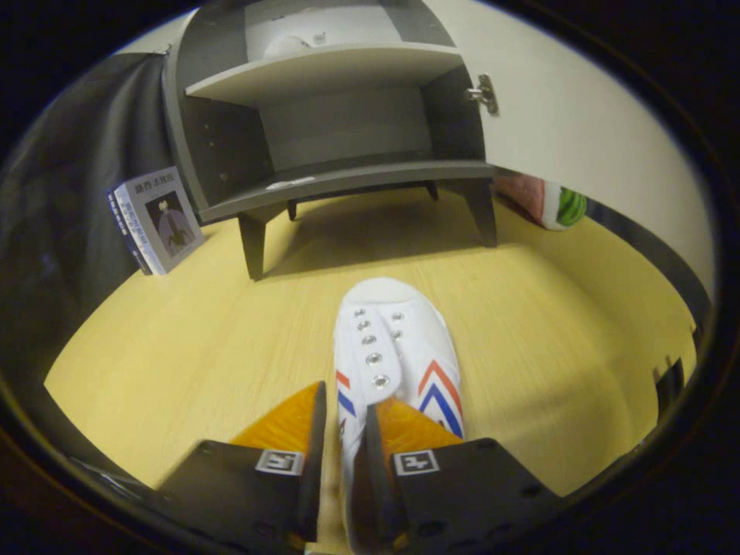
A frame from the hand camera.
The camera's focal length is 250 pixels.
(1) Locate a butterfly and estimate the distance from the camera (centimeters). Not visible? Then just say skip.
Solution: skip
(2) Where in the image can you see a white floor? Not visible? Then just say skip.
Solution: skip
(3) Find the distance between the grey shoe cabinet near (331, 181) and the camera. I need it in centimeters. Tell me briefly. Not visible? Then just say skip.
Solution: Seen from the camera, the grey shoe cabinet near (331, 181) lies at a depth of 24.1cm.
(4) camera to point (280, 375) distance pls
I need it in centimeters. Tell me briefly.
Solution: Seen from the camera, point (280, 375) lies at a depth of 19.3cm.
